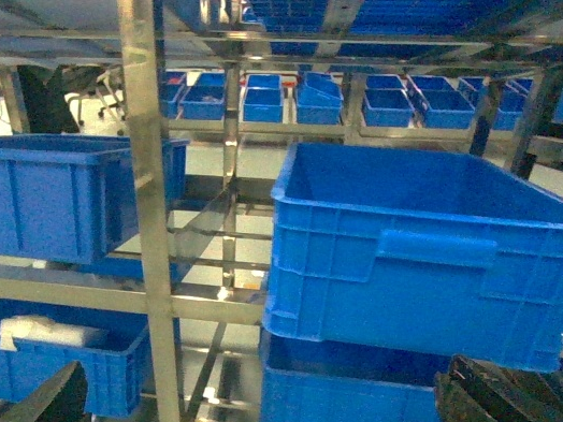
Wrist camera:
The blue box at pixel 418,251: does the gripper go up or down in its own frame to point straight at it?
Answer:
Down.
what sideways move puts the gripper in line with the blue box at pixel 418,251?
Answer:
171mm to the right.
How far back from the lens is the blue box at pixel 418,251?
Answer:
408mm.
